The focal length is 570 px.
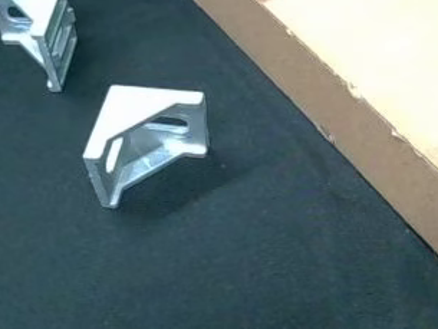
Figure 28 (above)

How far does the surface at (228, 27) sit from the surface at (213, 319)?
Approximately 6 inches
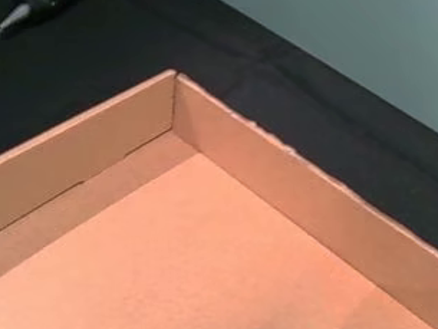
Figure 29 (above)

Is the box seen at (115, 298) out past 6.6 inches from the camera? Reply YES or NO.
YES
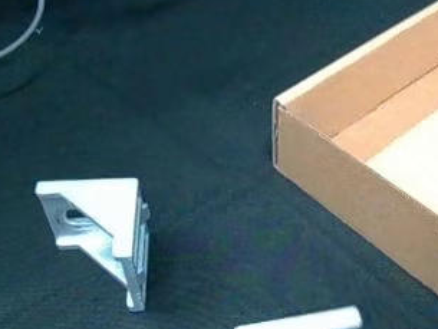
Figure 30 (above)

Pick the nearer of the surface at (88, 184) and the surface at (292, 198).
The surface at (88, 184)
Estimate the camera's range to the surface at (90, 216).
Approximately 8 inches
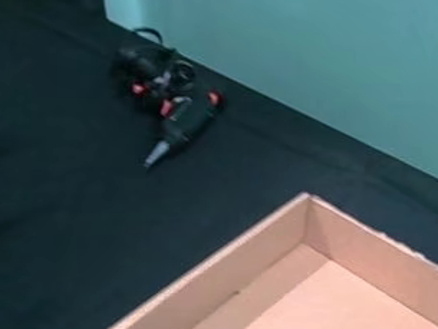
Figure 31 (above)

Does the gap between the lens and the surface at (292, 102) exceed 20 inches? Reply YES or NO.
YES
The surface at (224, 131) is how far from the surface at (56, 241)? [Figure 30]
Approximately 4 inches
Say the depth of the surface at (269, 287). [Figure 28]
Approximately 9 inches
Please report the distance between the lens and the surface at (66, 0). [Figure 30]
Approximately 15 inches
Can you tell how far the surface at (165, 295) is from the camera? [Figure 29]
Approximately 10 inches
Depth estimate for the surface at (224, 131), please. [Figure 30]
Approximately 11 inches
